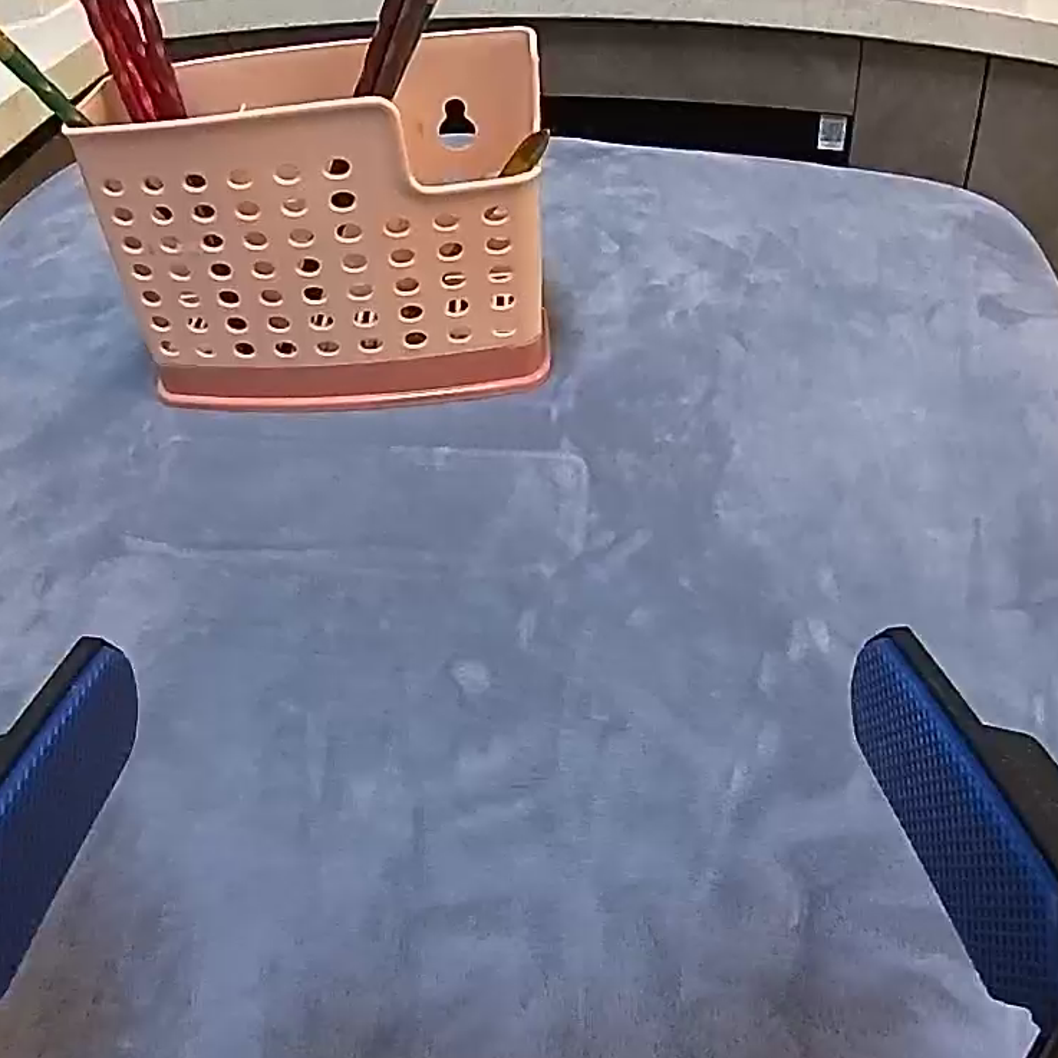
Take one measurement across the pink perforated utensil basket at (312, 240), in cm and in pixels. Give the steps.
Actual span ~ 15.8 cm
Edge pixels: (297, 46), (329, 406)
Span in the image = sqrt((329 - 297)**2 + (406 - 46)**2) = 361 px
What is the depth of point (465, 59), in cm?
34.5
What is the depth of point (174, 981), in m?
0.212
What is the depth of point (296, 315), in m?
0.362
